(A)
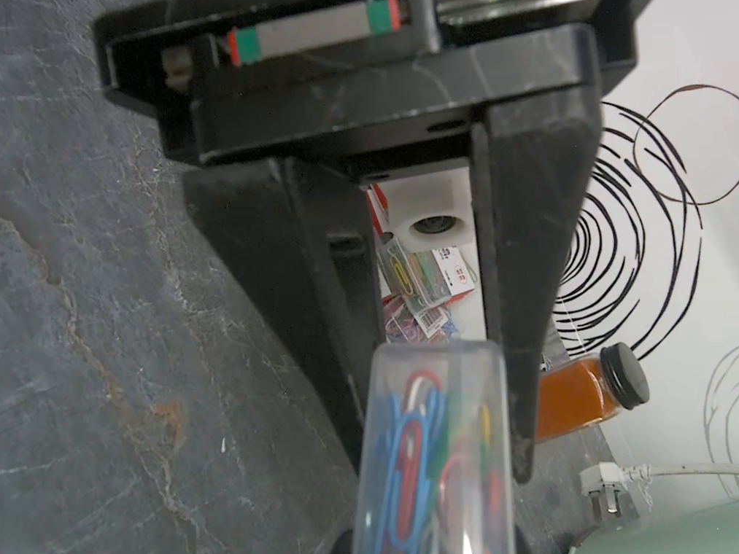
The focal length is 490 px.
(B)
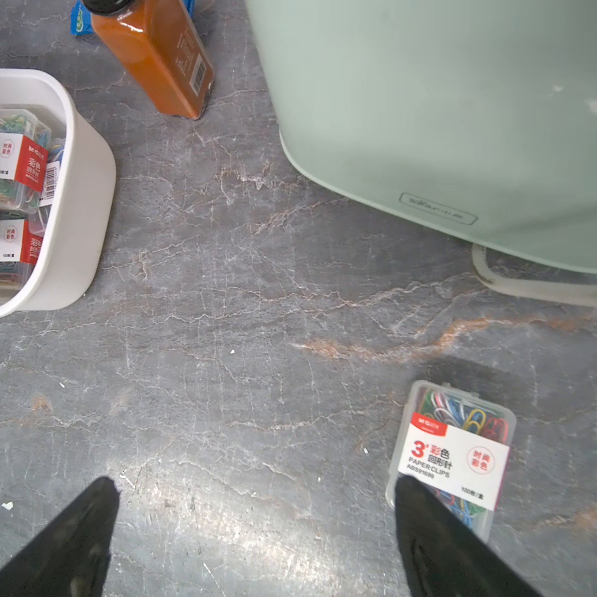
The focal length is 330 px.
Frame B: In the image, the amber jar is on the left.
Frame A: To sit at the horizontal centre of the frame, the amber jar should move left.
